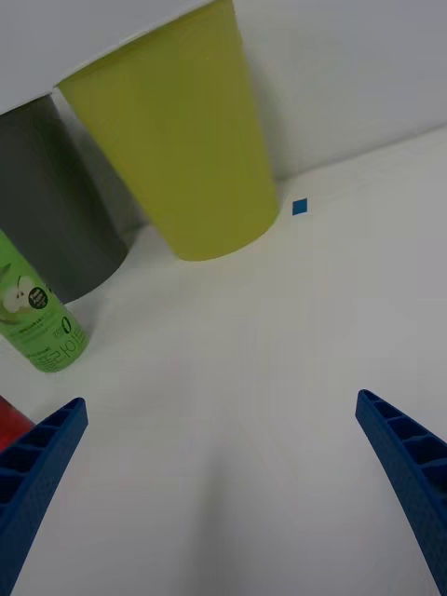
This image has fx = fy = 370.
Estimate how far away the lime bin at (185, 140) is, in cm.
36.1
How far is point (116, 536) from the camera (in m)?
0.225
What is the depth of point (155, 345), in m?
0.360
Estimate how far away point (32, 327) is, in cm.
35.4
